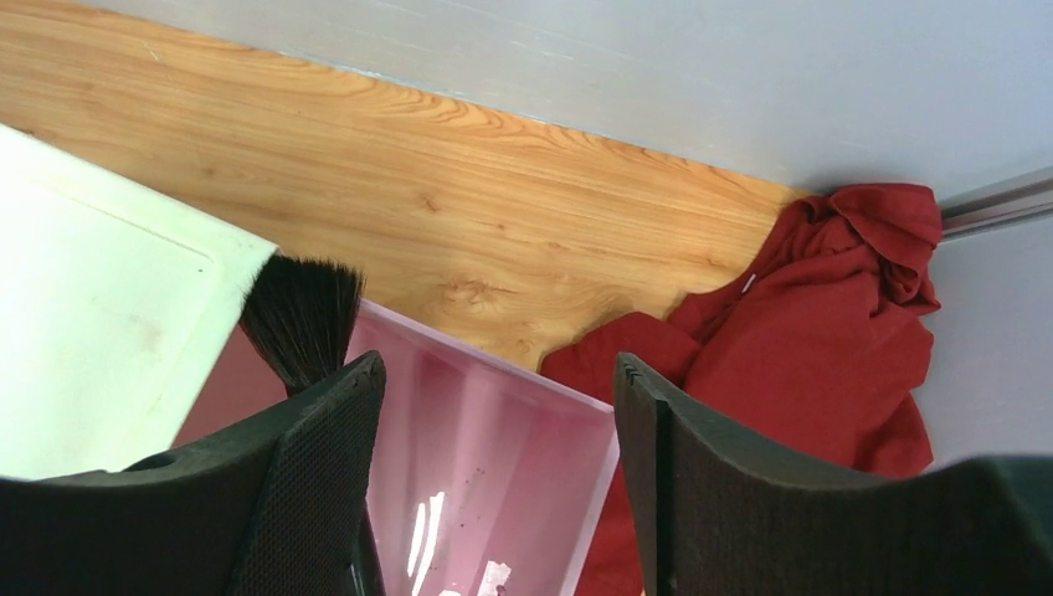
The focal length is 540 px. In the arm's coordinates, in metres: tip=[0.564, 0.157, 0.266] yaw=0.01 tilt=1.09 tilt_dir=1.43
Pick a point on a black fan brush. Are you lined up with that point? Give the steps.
Black fan brush: pixel (304, 297)
Spot straight below the gripper: (420, 388)
Error right in the image ≈ -0.052 m
Error up in the image ≈ 0.016 m
Image right, in the arm's axes = (cos(yaw), sin(yaw)) = (cos(0.01), sin(0.01)) = (1.000, 0.010)
Image up, in the arm's axes = (-sin(yaw), cos(yaw)) = (-0.010, 1.000)
Move = error right · image right + error up · image up = -0.052 · (1.000, 0.010) + 0.016 · (-0.010, 1.000) = (-0.052, 0.015) m
New position = tip + move = (0.564, 0.157) + (-0.052, 0.015) = (0.512, 0.172) m
Length of the move = √((-0.052)² + 0.015²) = 0.054 m
Lined up (within 0.02 m)? 0.054 ≥ 0.02, so no
